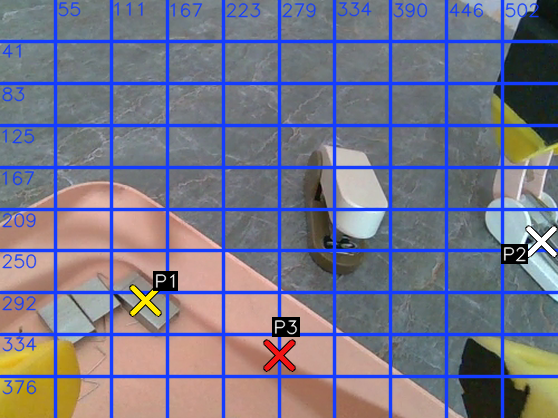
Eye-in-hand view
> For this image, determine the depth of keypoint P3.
15.8 cm
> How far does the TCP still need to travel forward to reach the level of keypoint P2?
13.4 cm
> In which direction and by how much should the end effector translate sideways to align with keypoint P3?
0.4 cm to the right
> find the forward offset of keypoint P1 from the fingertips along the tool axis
6.9 cm
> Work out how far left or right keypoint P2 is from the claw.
14.7 cm to the right
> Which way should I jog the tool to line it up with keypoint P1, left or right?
left
